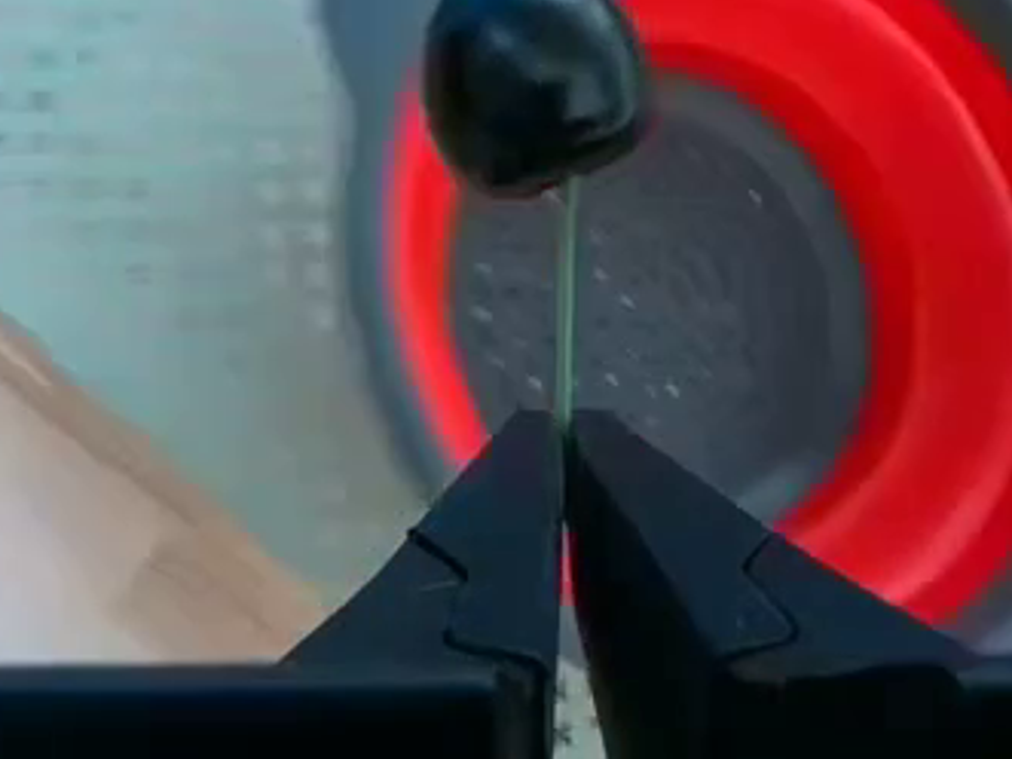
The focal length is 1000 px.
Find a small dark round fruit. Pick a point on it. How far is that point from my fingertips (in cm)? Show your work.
Where the fingertips would meet: pixel (585, 465), depth ≈ 10.9 cm
Small dark round fruit: pixel (530, 65), depth ≈ 9.6 cm
Forward = object depth - fingertip depth = 9.6 - 10.9 = -1.3 cm
Right of the fingertips ≈ -0.6 cm
Down from the fingertips ≈ -4.0 cm
Total distance = sqrt(forward^2 + right^2 + down^2) = sqrt((-1.3)^2 + (-0.6)^2 + (-4.0)^2) = 4.2 cm
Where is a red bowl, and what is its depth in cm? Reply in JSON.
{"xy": [952, 270], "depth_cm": 27.3}
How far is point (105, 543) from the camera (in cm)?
35.9
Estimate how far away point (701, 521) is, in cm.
7.8
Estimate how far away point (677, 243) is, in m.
0.291
